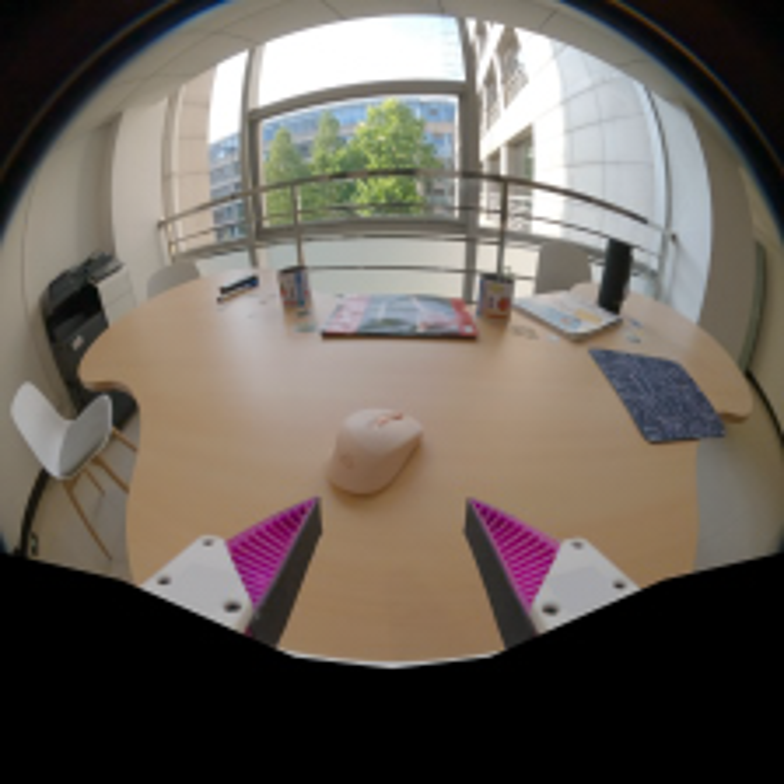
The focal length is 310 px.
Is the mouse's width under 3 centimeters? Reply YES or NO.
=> NO
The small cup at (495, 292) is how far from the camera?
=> about 54 centimeters
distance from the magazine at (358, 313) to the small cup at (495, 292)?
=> about 27 centimeters
